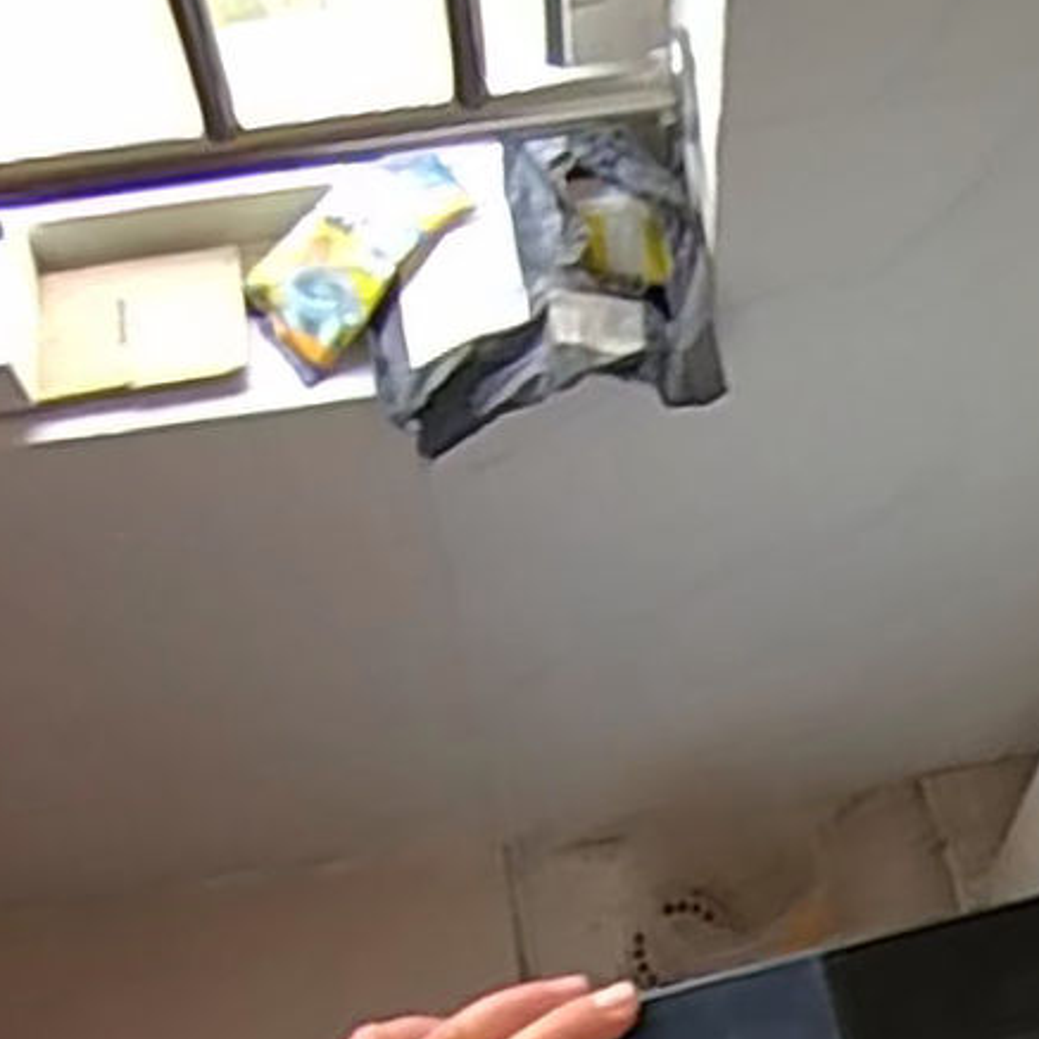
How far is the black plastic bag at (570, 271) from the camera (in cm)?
93.1
